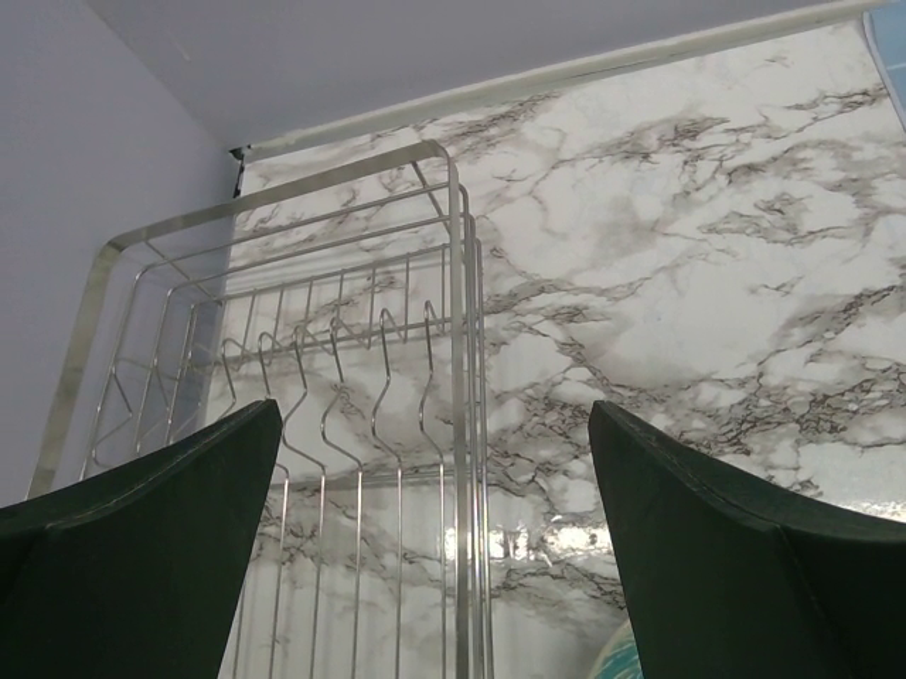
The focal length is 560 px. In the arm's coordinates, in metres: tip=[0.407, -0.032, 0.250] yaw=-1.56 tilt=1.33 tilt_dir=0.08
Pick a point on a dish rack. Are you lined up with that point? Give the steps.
Dish rack: pixel (337, 311)
Where the gripper would land if lowered straight down: (541, 528)
Gap right in the picture ~ -0.152 m
Gap up in the picture ~ 0.172 m
Picture right, in the arm's axes = (cos(yaw), sin(yaw)) = (cos(-1.56), sin(-1.56)) = (0.011, -1.000)
Picture up, in the arm's axes = (-sin(yaw), cos(yaw)) = (1.000, 0.011)
Move = gap right * picture right + gap up * picture up = -0.152 * (0.011, -1.000) + 0.172 * (1.000, 0.011) = (0.170, 0.154) m
Goal = tip + move = (0.407, -0.032) + (0.170, 0.154) = (0.577, 0.122) m
Distance to move = sqrt(0.170**2 + 0.154**2) = 0.229 m
Lined up (within 0.02 m)? 0.229 >= 0.02, so no
